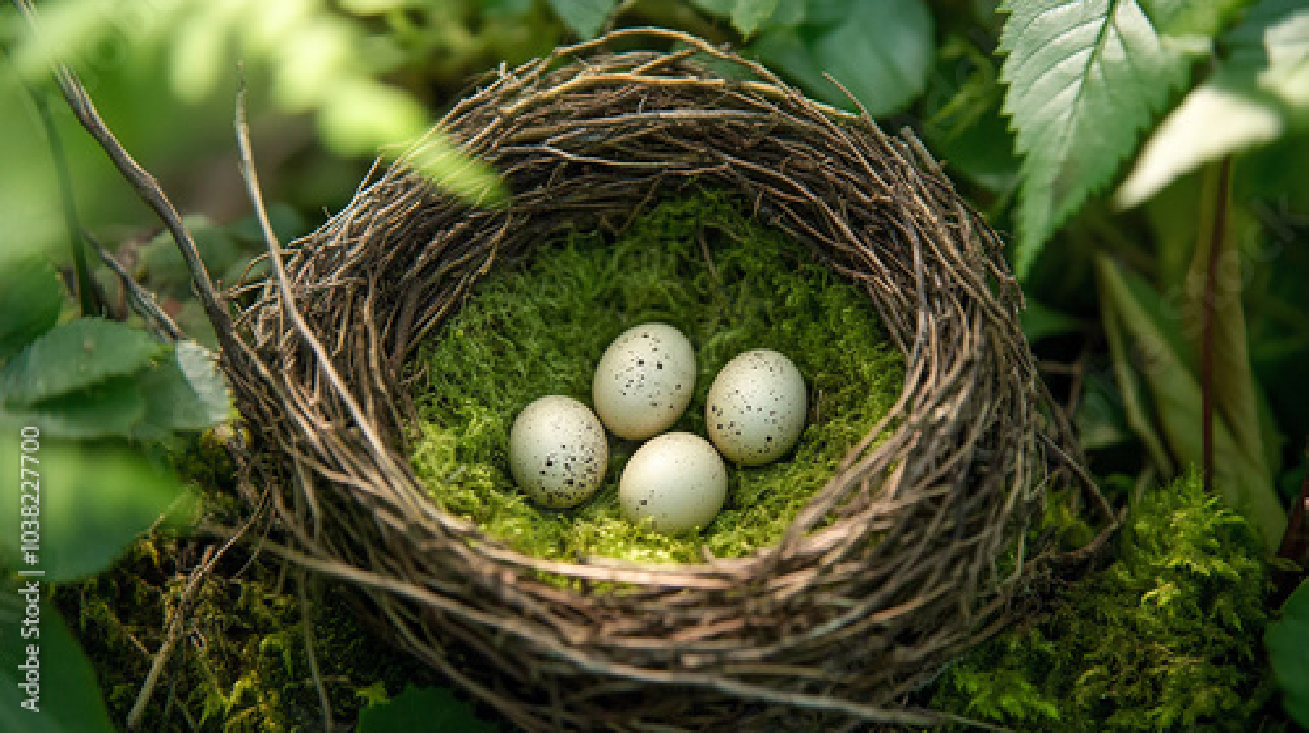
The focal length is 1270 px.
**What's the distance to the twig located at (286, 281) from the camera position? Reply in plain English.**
In camera coordinates, the twig located at (286, 281) has a depth of 8 in.

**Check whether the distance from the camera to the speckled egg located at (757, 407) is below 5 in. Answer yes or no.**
No.

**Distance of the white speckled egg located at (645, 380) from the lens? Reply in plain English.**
Relative to the camera, the white speckled egg located at (645, 380) sits at a depth of 10 in.

